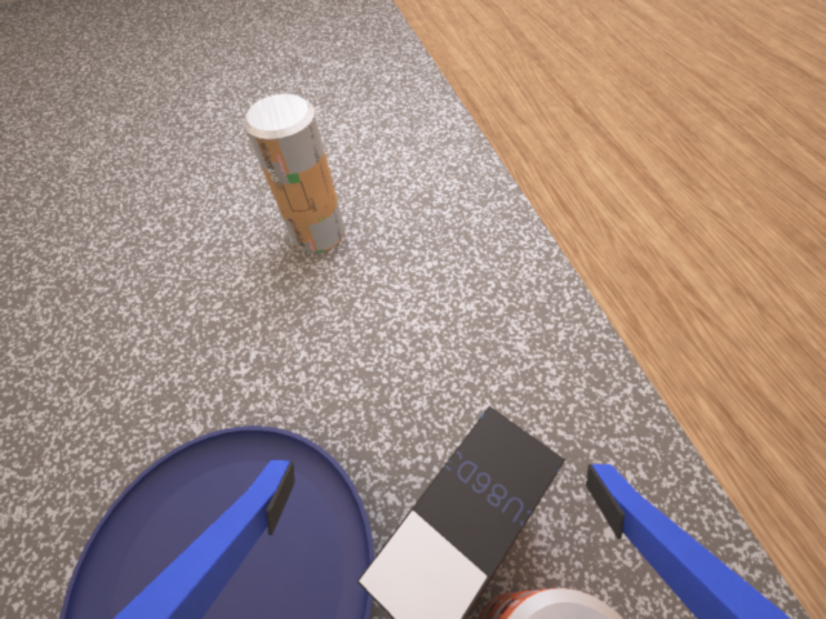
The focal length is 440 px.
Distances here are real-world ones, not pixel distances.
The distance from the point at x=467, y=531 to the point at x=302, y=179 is 27.9 centimetres.
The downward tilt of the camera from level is 57°.
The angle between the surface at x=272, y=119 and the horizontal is 0°.
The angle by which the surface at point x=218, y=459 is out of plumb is 71°.
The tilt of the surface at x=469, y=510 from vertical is 90°.
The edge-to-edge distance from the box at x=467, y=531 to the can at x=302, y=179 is 23.6 centimetres.
